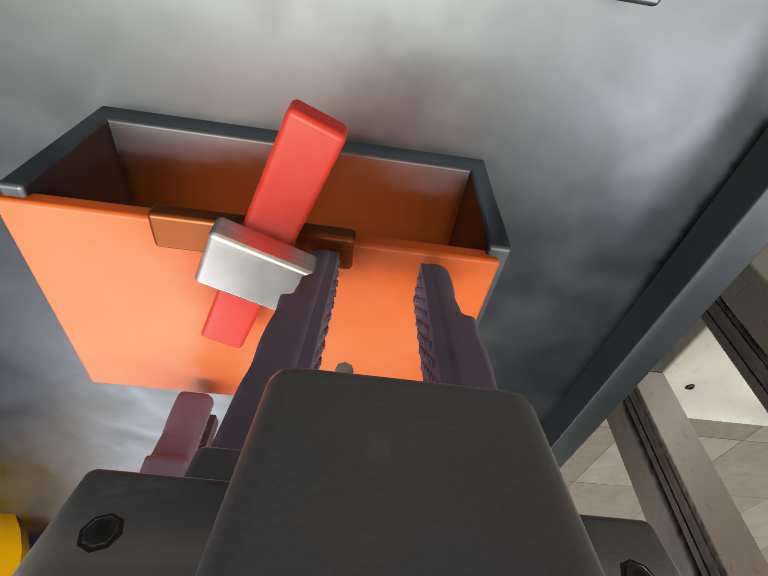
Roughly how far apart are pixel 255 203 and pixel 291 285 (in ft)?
0.10

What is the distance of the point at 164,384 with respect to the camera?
0.24 meters

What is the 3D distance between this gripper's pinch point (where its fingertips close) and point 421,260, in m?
0.02

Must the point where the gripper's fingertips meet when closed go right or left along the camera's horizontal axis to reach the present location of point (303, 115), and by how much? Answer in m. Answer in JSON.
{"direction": "left", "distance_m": 0.020}

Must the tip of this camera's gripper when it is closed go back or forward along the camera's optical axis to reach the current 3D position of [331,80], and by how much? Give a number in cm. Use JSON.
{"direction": "forward", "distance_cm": 4.0}

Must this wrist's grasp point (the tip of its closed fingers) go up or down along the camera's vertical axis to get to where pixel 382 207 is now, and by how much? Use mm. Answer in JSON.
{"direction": "up", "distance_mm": 40}

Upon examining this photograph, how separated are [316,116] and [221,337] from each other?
4.14 inches

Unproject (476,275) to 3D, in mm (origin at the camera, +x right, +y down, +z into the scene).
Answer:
(39, -5, 181)

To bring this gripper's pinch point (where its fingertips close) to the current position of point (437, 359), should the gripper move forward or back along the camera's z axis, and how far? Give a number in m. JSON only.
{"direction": "back", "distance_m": 0.057}

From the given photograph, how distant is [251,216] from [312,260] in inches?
0.96

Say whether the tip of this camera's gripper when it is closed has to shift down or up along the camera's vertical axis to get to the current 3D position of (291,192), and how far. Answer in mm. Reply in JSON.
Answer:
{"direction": "up", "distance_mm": 25}

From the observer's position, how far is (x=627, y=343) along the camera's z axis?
0.30m

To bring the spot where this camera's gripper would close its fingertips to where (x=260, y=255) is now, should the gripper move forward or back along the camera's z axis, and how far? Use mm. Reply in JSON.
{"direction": "back", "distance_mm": 30}

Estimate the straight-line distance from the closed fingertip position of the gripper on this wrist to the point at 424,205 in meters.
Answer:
0.08

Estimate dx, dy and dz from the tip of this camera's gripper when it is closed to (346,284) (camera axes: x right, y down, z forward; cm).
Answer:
(-1.4, 0.3, 1.8)

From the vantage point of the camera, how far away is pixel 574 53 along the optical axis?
7.80 inches

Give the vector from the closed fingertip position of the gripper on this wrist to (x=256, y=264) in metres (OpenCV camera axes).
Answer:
(-0.039, -0.003, -0.028)

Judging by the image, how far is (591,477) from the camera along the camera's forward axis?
96.37 inches

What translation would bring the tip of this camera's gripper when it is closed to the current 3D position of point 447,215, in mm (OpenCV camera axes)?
(38, -36, 73)

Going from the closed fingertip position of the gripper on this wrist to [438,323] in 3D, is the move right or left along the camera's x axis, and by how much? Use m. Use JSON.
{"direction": "right", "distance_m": 0.018}
